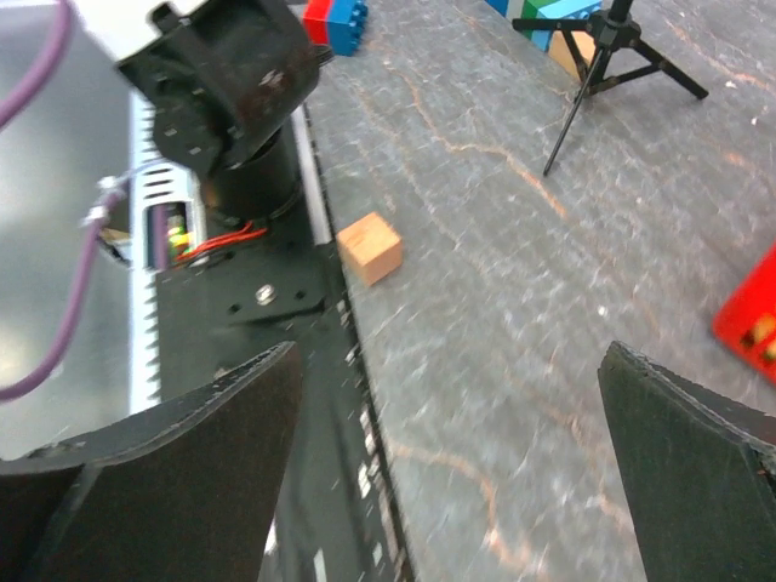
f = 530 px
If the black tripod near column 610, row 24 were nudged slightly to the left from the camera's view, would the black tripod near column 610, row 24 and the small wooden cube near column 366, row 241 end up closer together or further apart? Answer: Closer together.
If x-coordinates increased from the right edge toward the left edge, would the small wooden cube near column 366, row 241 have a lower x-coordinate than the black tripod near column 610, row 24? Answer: No.
